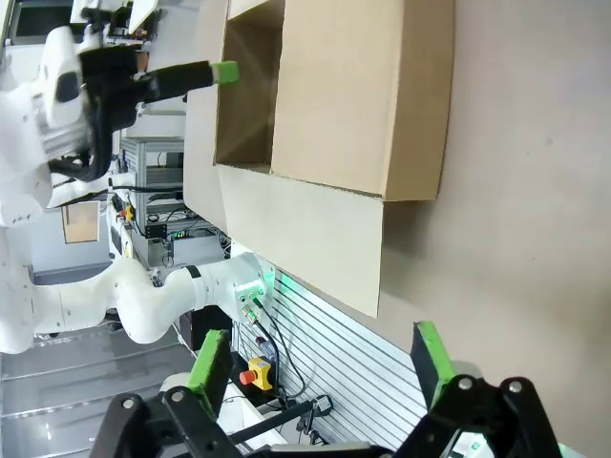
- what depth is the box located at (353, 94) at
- The camera is 29.2 centimeters from the box located at (353, 94).
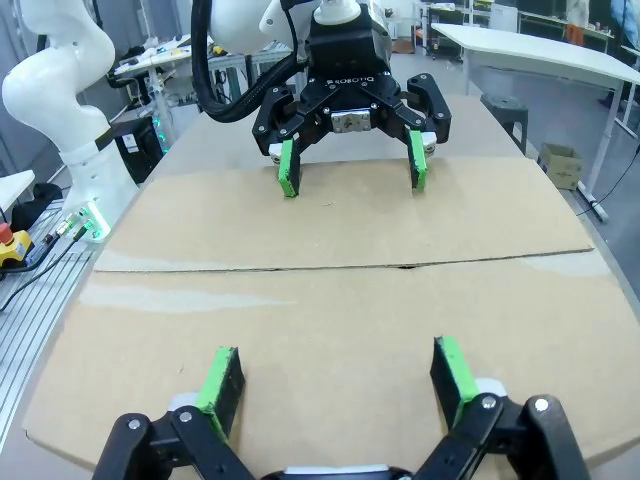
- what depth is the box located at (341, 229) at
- The camera is 22.9 centimeters from the box located at (341, 229).
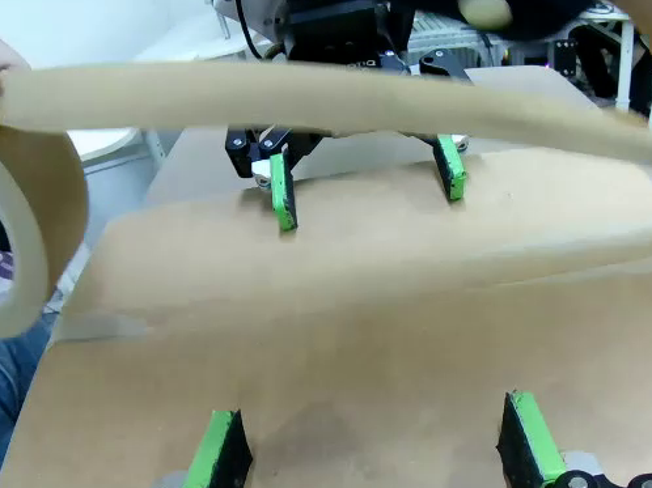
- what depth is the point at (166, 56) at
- The camera is 178.2 centimeters from the point at (166, 56).
